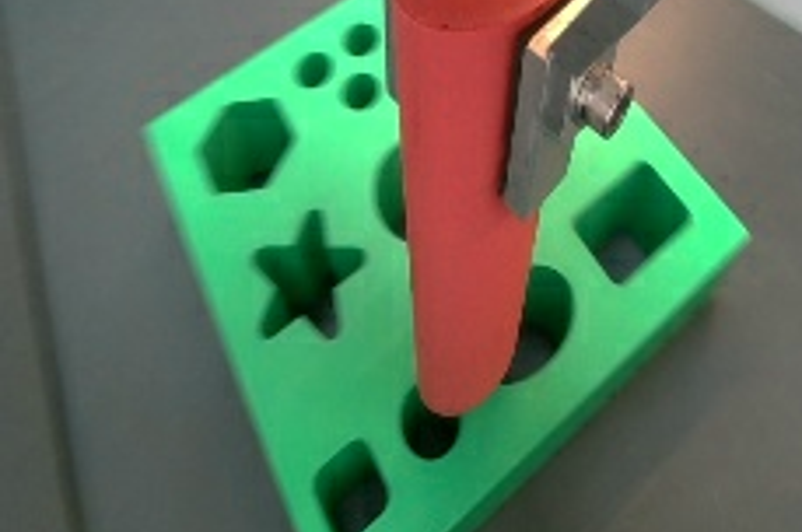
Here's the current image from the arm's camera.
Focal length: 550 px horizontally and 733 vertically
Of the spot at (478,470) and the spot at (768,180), the spot at (768,180) is lower.
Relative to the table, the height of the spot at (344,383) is 0.049 m.
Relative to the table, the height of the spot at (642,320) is 0.049 m.
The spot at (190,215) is 0.049 m above the table.
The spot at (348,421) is 0.049 m above the table.
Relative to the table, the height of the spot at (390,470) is 0.049 m.
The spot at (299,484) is 0.050 m above the table.
